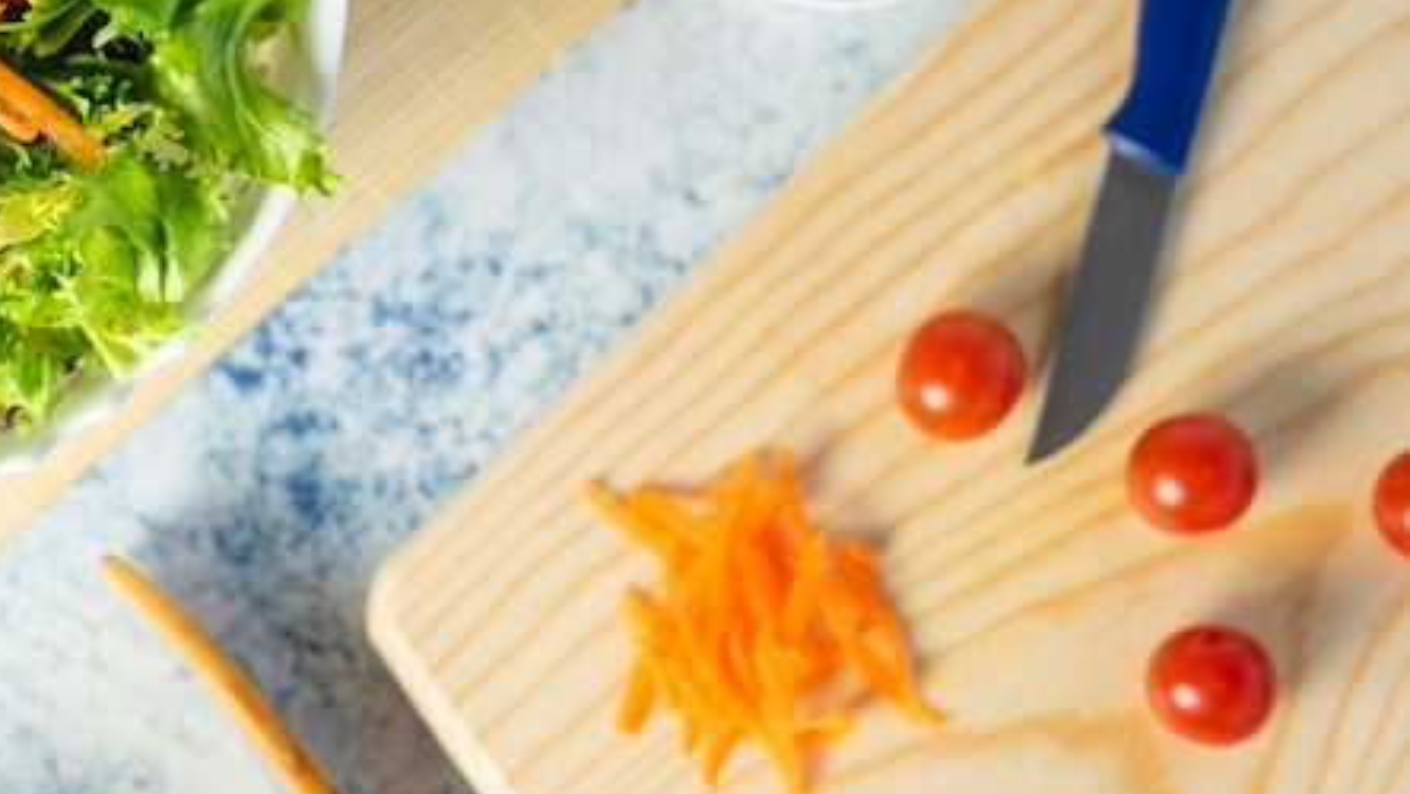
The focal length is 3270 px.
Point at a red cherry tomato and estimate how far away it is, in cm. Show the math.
Location: (960, 376)
Edges: (916, 423), (1001, 325)
Apparent span = √((1001 − 916)² + (423 − 325)²) = 130 px
True span ≈ 3.0 cm
Depth = focal length × true span / apparent span = 3270 × 3.0 / 130 = 75.5 cm
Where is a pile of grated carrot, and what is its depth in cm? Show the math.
Location: (754, 617)
Edges: (652, 484), (836, 738)
Apparent span = √((836 − 652)² + (738 − 484)²) = 314 px
True span ≈ 7.3 cm
Depth = focal length × true span / apparent span = 3270 × 7.3 / 314 = 76.0 cm
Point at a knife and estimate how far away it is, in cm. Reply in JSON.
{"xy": [1167, 49], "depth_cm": 76.1}
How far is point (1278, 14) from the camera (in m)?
0.781
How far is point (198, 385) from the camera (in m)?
0.794
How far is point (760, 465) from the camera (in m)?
0.777
